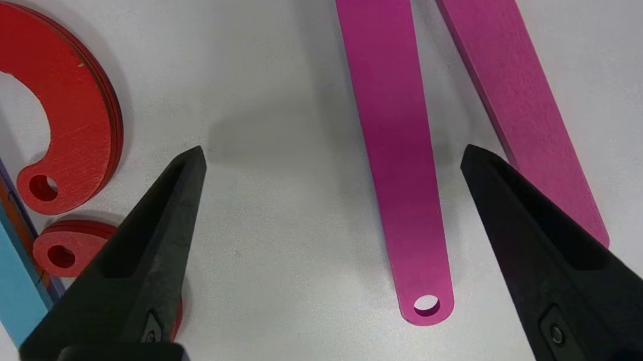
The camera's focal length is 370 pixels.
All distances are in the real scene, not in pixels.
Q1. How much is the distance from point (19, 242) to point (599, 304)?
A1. 0.171 meters

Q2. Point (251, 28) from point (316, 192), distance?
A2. 0.059 meters

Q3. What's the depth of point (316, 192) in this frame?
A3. 0.135 meters

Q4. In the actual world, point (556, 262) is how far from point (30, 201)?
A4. 0.157 meters

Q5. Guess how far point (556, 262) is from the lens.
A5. 0.080 meters

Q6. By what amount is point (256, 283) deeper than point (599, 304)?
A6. 0.078 meters

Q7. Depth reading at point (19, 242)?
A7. 0.130 meters

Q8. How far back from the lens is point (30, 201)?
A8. 0.125 meters

